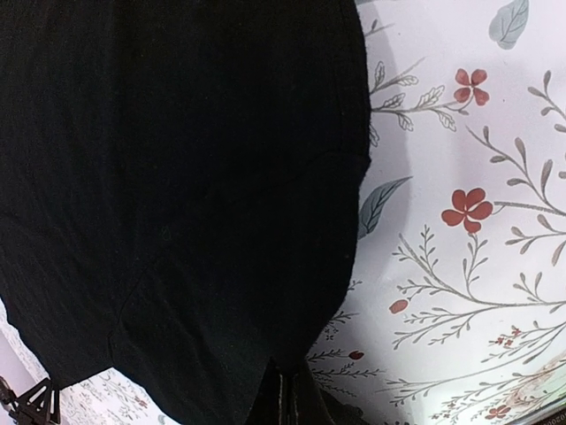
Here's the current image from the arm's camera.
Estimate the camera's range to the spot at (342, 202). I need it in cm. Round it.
11
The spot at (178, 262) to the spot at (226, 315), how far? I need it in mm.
38
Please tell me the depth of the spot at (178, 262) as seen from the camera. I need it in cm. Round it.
15
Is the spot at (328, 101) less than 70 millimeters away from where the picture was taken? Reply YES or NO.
NO
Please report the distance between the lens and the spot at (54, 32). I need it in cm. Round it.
14
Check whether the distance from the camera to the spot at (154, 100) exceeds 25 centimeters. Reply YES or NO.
NO
